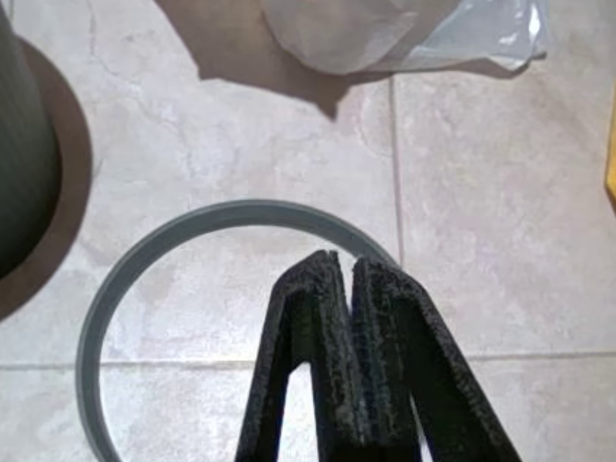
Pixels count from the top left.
* **range to pixel [245, 74]:** 75.0 centimeters
* **d(pixel [467, 87], pixel [244, 35]):** 18.1 centimeters
* **sensor-to-pixel [119, 206] distance:** 71.5 centimeters
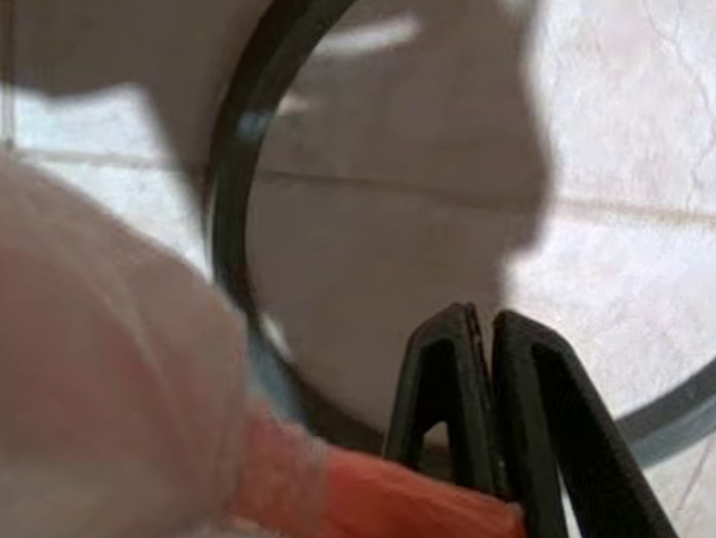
* **range to pixel [157, 161]:** 33.4 centimeters
* **d(pixel [316, 239], pixel [689, 432]):** 20.9 centimeters
* **sensor-to-pixel [177, 219] distance:** 34.6 centimeters
